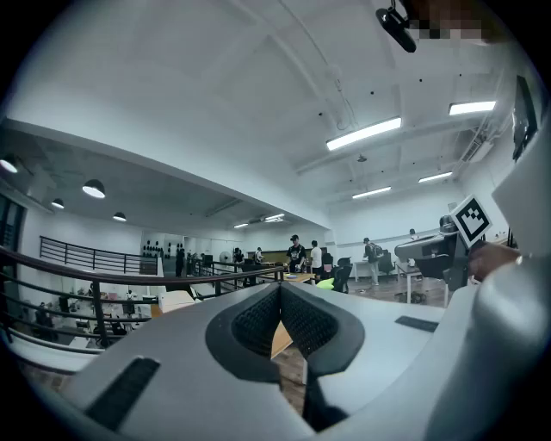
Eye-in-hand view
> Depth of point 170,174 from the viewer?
1.22 m
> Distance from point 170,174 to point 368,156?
4.15 m
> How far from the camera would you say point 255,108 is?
1.91 m
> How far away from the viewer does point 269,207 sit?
2.48 m
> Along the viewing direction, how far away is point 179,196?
4.33 m
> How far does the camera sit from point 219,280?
1.40 m
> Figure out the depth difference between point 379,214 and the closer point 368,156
1.42 m
